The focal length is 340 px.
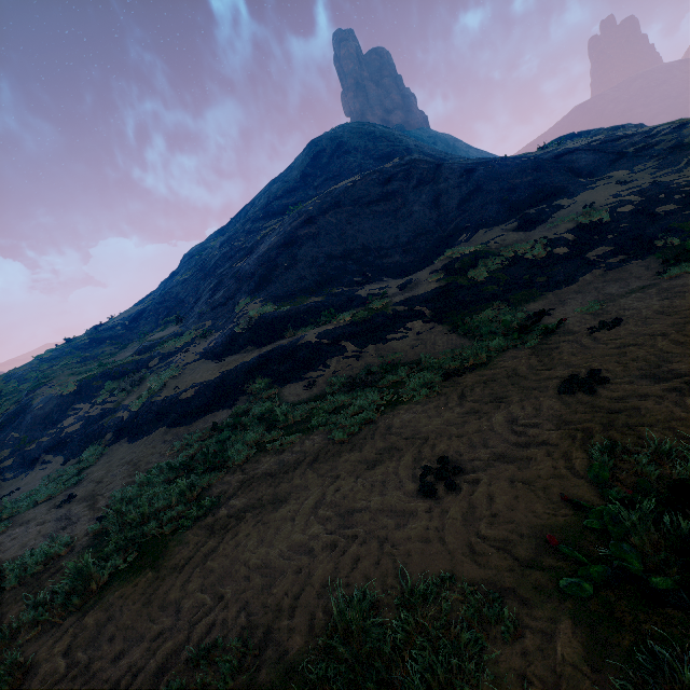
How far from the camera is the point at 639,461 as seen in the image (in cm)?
300

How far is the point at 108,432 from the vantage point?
13547 mm

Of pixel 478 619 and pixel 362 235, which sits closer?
pixel 478 619

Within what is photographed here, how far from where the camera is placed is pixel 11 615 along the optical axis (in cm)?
450

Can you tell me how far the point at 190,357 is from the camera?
16.4m

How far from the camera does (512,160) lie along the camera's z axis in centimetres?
2006

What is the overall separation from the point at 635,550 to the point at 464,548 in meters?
1.16

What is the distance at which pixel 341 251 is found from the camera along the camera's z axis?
19344 millimetres

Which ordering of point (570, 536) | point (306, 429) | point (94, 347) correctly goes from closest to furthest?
point (570, 536)
point (306, 429)
point (94, 347)

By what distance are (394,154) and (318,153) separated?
8198 millimetres

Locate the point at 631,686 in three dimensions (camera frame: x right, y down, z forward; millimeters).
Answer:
(1366, 1628, 1646)

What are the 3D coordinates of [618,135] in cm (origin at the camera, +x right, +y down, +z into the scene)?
(1475, -1132, 1862)

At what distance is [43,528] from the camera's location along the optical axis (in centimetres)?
768

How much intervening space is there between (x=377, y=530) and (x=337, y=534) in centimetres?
48

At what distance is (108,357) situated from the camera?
83.0 ft

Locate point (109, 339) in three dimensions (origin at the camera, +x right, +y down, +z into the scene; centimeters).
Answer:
(-1944, -49, 2847)

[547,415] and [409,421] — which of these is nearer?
[547,415]

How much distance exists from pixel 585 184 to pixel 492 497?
60.2 ft

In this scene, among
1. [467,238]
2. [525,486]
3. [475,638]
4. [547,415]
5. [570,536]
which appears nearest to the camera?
[475,638]

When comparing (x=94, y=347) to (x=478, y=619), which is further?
(x=94, y=347)

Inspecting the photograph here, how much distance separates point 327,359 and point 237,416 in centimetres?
335

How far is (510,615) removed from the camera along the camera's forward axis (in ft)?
7.23

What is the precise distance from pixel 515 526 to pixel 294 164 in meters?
43.6
